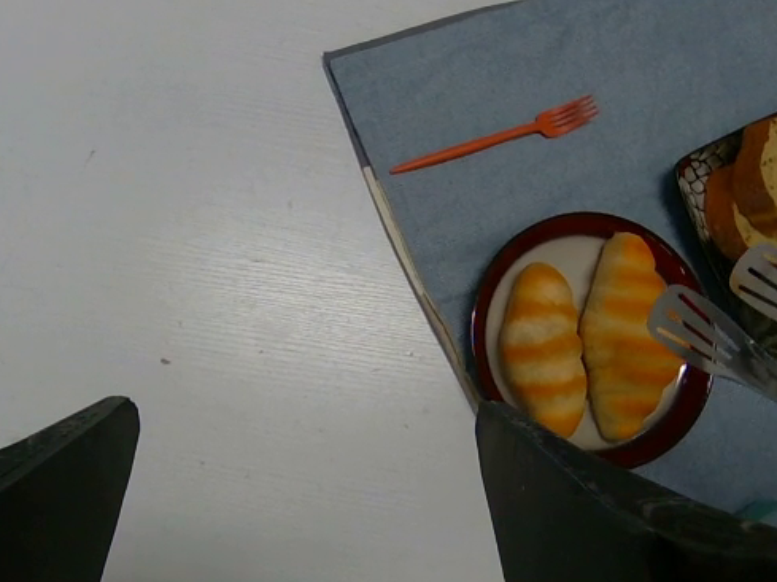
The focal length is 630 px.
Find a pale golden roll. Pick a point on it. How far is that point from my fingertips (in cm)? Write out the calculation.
Where the fingertips would meet: at (304, 413), depth ≈ 14.9 cm
Pale golden roll: at (541, 345), depth ≈ 45.2 cm
Ahead = object depth − fingertip depth = 45.2 − 14.9 = 30.3 cm
Right of the fingertips ≈ 16.1 cm
Down from the fingertips ≈ -1.5 cm
Distance = √(ahead² + right² + down²) = √(30.3² + 16.1² + (-1.5)²) = 34.3 cm
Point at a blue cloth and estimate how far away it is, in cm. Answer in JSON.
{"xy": [690, 46], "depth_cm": 54.0}
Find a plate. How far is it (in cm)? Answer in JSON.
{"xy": [566, 242], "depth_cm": 50.2}
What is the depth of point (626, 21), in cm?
53.6
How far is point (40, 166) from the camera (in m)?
0.47
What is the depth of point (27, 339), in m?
0.46
